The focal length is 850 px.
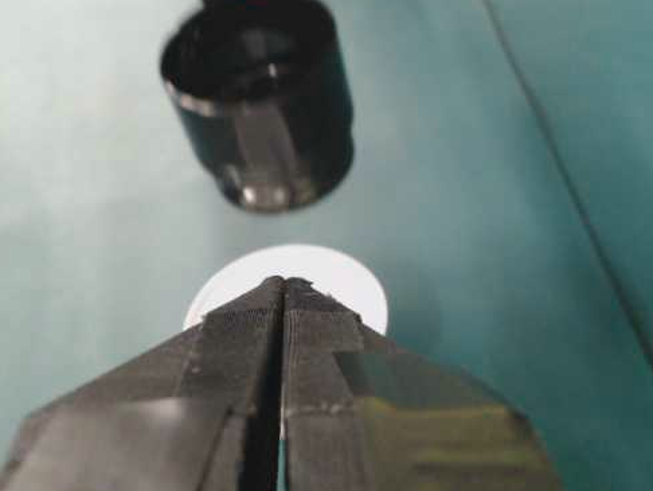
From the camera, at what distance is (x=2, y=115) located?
545 mm

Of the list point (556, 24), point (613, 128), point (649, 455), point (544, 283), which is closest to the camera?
point (649, 455)

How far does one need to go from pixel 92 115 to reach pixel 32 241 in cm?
10.2

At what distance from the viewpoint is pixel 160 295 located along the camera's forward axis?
0.433m

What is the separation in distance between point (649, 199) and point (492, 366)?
127 mm

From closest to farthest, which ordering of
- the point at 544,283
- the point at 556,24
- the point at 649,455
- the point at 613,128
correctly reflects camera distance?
the point at 649,455 < the point at 544,283 < the point at 613,128 < the point at 556,24

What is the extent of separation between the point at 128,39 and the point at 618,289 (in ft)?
1.191

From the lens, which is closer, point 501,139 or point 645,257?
point 645,257

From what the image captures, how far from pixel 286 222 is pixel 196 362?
14.63 inches

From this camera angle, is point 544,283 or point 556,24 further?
point 556,24

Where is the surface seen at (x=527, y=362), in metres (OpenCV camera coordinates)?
(0.090, 0.053, 0.377)

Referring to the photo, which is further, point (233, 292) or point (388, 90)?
point (388, 90)

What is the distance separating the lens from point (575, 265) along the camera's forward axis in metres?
0.406

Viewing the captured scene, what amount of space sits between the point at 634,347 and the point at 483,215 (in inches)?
4.08

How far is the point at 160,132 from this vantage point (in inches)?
20.13

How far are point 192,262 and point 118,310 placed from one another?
0.148ft

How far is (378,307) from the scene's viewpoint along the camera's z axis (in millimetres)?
323

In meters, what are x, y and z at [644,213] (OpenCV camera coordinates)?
(0.159, -0.016, 0.421)

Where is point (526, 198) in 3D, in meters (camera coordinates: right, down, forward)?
(0.103, -0.024, 0.437)

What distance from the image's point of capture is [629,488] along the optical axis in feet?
1.093

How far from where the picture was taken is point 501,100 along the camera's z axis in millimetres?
485

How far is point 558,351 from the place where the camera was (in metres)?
0.378

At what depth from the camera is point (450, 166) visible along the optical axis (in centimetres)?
45.9
